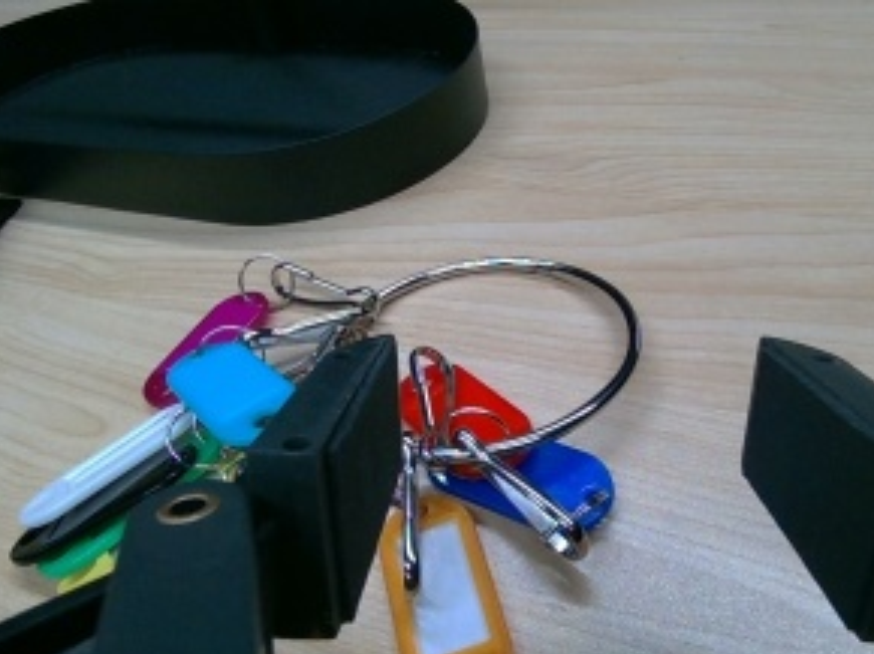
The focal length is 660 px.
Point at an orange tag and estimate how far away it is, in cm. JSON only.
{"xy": [447, 619], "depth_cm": 13.1}
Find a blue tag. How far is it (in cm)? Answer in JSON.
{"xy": [221, 381], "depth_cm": 16.4}
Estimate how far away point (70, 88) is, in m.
0.36
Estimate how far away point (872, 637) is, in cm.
7.5
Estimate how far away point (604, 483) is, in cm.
14.5
